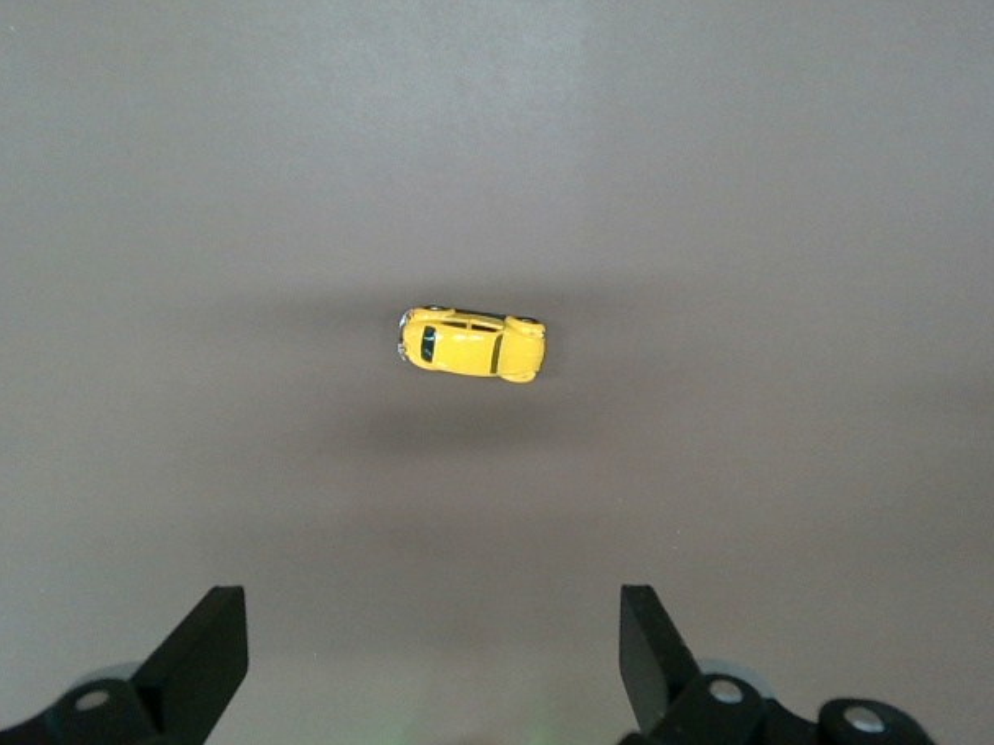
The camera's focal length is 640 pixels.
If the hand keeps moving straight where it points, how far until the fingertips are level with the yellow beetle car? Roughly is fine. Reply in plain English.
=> Approx. 12 inches.
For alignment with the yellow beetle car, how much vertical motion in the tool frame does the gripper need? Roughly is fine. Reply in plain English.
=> 2 inches up relative to the gripper axis.
